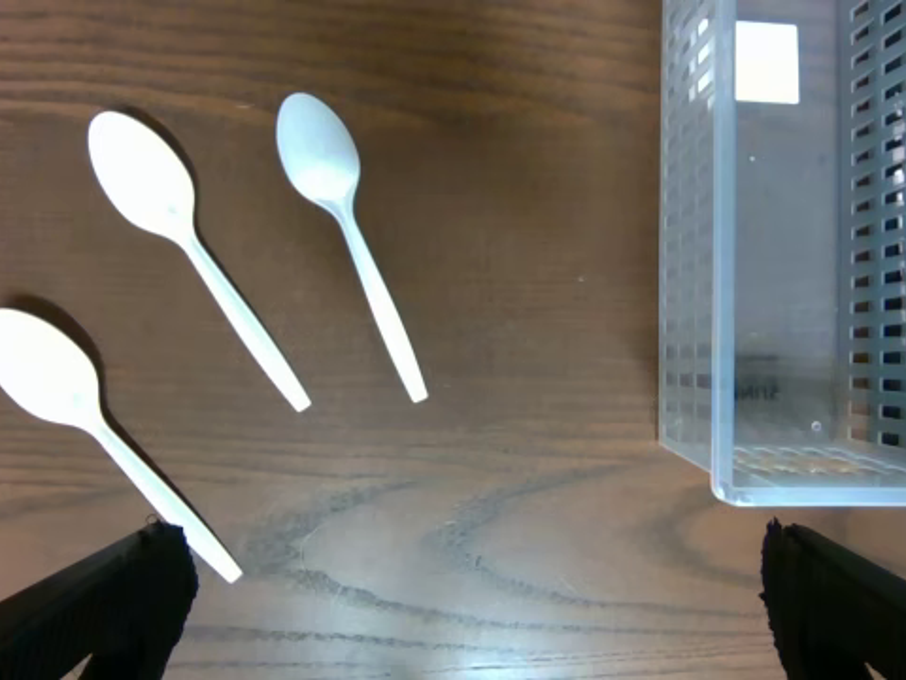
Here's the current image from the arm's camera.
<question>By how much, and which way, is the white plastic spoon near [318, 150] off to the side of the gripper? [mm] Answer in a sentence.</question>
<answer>Laterally, the white plastic spoon near [318, 150] lies away from the gripper tips by 76 mm to the left.</answer>
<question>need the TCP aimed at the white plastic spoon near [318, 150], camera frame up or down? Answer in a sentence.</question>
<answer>To point straight at the white plastic spoon near [318, 150], the robot's hand shifts in its camera picture up.</answer>
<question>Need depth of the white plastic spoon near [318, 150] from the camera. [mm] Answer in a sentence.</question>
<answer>The white plastic spoon near [318, 150] lies at roughly 307 mm from the camera.</answer>
